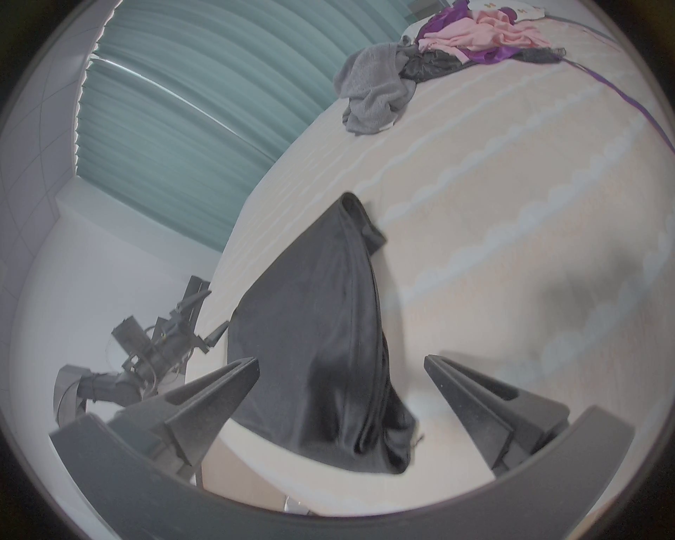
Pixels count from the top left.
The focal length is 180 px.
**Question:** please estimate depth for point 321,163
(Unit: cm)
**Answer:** About 37.1 cm.

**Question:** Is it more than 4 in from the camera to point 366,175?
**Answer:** yes

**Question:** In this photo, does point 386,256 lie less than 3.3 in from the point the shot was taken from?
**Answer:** no

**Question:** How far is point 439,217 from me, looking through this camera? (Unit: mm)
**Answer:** Point 439,217 sits about 128 mm away.

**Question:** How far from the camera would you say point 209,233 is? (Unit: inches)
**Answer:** The depth is 80.2 in.

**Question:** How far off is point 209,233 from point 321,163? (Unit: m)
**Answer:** It comes to 2.335 m.

